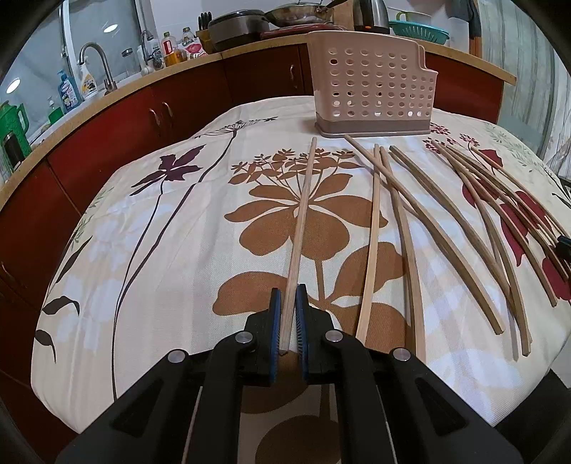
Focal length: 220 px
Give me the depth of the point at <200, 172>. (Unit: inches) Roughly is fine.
10
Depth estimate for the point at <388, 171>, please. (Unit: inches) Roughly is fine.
7
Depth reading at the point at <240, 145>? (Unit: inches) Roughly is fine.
11
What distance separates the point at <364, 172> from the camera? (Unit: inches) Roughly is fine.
8
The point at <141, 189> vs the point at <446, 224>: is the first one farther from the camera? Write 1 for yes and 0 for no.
1
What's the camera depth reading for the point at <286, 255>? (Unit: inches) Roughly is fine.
6
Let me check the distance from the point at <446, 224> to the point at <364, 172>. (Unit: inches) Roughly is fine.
4
